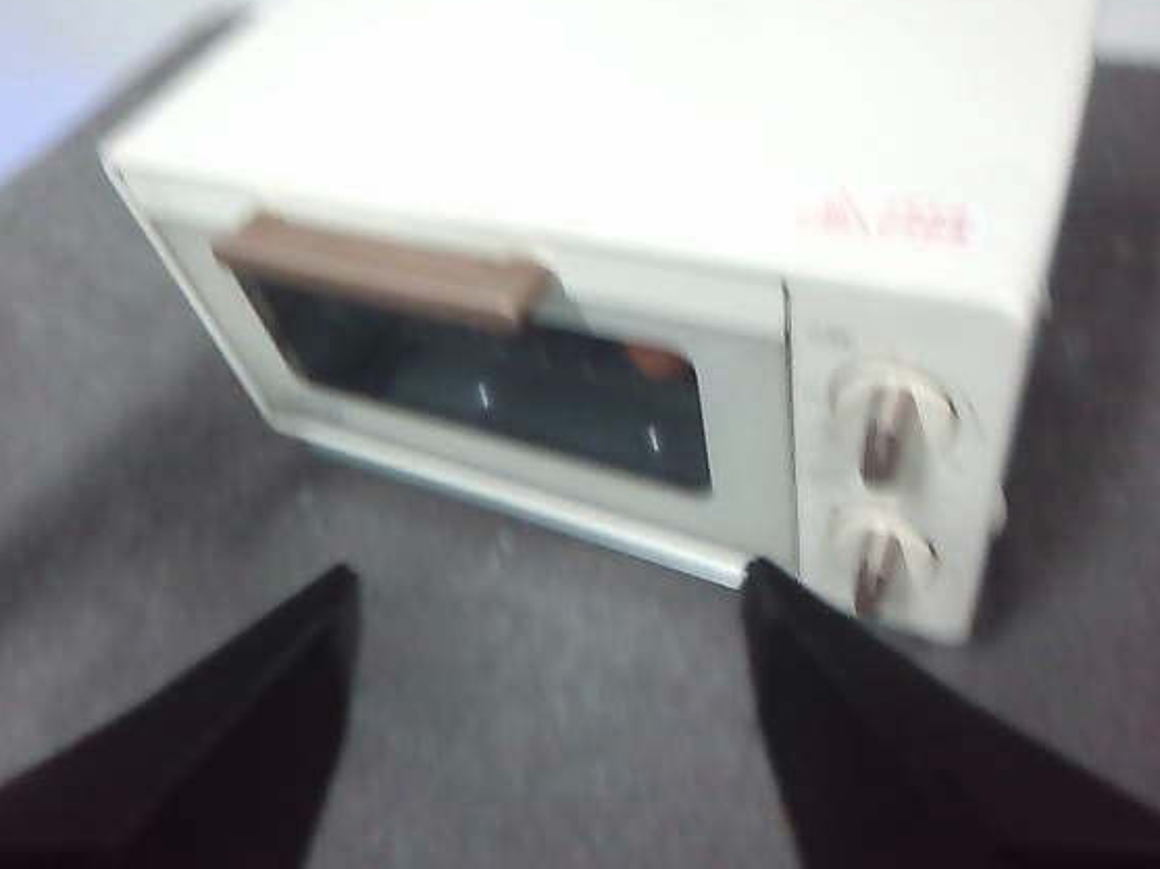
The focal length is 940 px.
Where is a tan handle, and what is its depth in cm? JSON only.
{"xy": [452, 286], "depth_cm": 31.2}
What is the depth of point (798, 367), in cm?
29.4
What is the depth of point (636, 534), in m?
0.421
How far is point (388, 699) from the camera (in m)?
0.424
